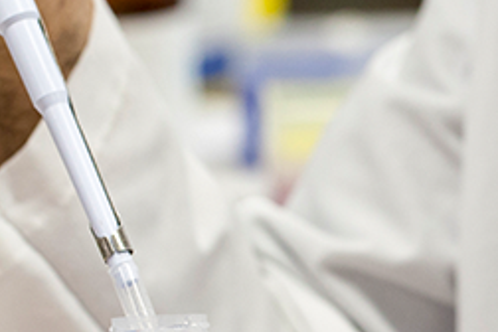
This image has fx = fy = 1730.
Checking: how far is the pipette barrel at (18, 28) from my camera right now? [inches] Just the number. 21.4
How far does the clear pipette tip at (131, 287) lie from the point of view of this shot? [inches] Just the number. 21.4
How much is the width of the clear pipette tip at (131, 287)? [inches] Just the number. 0.3
